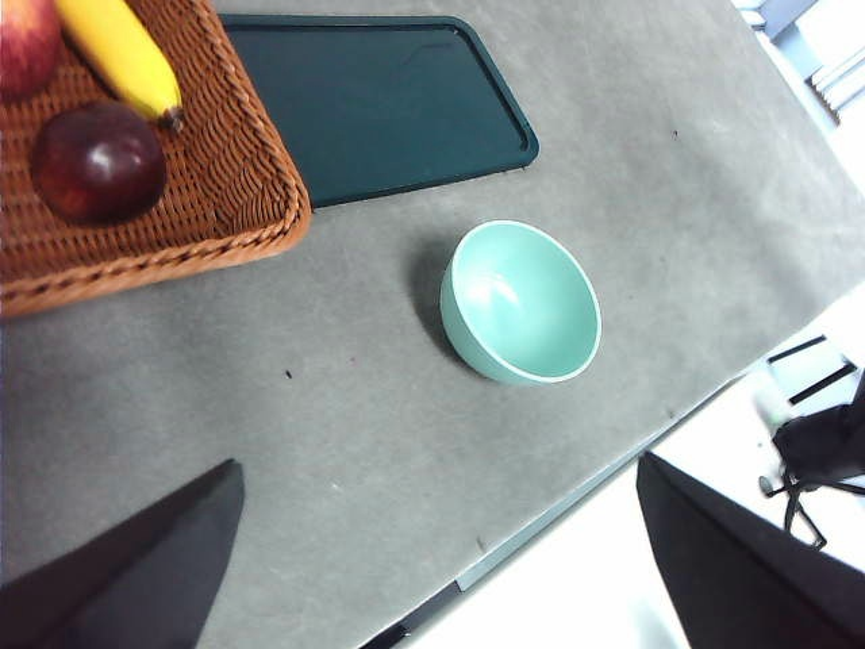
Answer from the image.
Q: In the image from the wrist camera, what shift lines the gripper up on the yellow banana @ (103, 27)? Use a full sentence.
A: In its own frame, the gripper should go toward the yellow banana @ (103, 27) by 7.6 inches left and 4.2 inches up.
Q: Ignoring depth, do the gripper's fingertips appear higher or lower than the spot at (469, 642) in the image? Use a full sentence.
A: The gripper's fingertips are higher in the image.
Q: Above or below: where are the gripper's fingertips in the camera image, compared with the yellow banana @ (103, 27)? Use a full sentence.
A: In the camera image, the gripper's fingertips are below the yellow banana @ (103, 27).
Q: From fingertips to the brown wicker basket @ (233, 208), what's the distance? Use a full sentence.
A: The straight-line distance between the gripper tips and the brown wicker basket @ (233, 208) is 11.7 inches.
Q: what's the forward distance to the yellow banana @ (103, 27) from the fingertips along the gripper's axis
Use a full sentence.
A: The axial distance from the jaws to the yellow banana @ (103, 27) is 10.9 inches.
